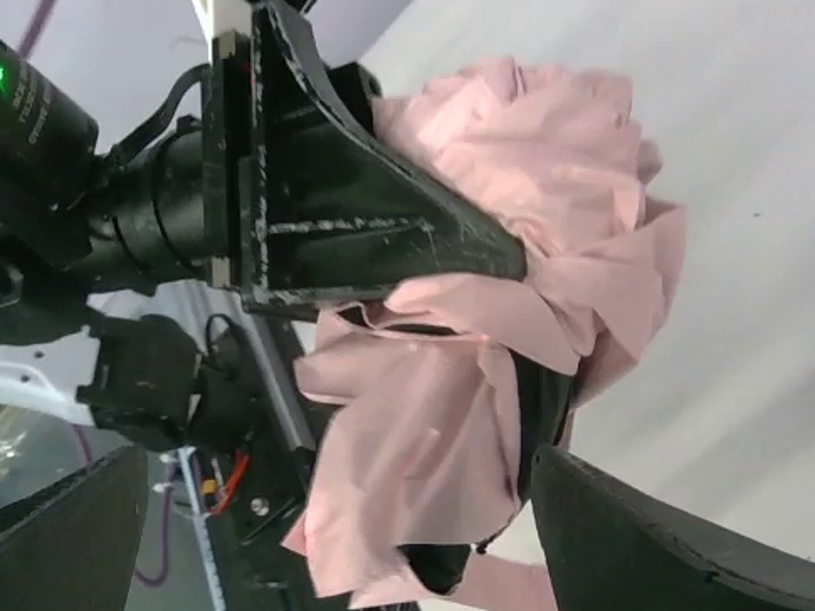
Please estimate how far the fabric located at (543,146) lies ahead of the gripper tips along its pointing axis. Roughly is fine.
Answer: about 0.10m
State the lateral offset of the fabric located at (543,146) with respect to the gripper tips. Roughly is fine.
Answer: right 0.07m
